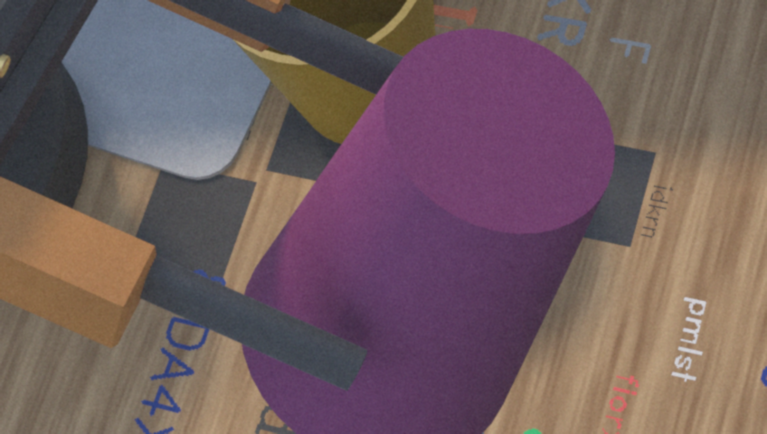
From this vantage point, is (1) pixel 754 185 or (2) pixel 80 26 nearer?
(2) pixel 80 26

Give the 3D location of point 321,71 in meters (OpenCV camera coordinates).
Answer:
(-0.022, -0.052, 0.621)

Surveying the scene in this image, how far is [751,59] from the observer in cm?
68.7

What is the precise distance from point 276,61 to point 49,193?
0.127 meters

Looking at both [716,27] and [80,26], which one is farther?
[716,27]

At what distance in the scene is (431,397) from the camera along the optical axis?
390mm

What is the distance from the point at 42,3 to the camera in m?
0.379

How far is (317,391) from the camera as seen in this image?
399mm

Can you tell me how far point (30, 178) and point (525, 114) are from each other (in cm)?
36.8

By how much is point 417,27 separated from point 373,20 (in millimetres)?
89

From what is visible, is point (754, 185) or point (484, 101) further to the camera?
point (754, 185)

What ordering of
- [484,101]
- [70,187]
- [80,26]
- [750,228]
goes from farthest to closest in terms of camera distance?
[70,187] > [750,228] > [80,26] > [484,101]

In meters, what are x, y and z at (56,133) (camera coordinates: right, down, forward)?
(-0.130, -0.033, 0.692)

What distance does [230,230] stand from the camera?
70.1cm

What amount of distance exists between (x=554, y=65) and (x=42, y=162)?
363 millimetres

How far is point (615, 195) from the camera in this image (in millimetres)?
675

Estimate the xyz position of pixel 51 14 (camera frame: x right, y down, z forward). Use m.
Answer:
(-0.074, -0.045, 0.390)

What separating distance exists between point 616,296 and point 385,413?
0.910 ft

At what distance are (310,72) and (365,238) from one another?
0.270 meters

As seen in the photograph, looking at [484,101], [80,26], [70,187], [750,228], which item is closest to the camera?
[484,101]

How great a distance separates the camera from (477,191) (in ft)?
1.129

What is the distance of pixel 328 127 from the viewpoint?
2.255ft

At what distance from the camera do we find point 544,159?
352 millimetres
